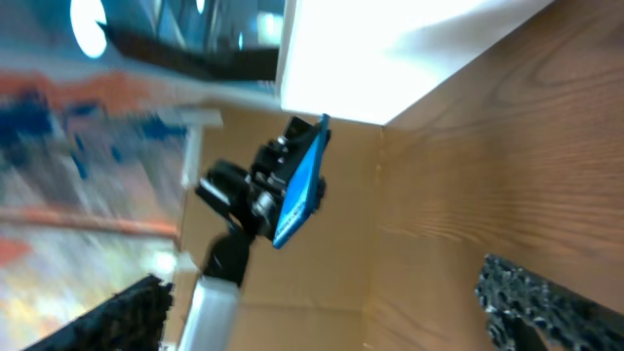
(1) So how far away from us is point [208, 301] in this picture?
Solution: 0.382 m.
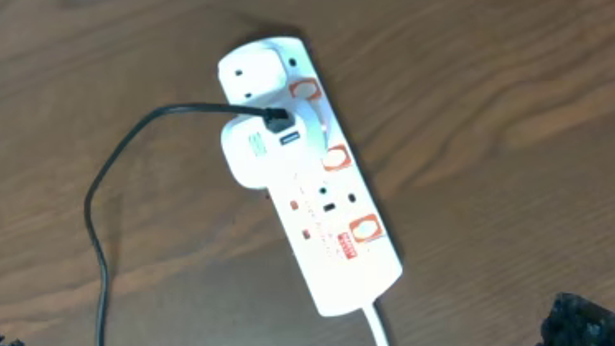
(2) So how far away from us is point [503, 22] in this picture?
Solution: 0.417 m.
